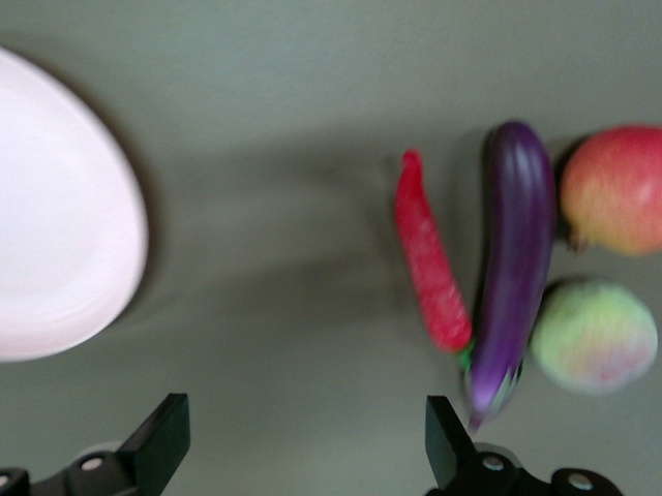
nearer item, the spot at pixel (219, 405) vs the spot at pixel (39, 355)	the spot at pixel (39, 355)
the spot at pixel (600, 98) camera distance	26.4cm
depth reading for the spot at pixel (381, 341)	31.7cm
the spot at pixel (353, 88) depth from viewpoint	24.9cm
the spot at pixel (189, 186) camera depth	26.2cm
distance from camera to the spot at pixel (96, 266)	26.7cm
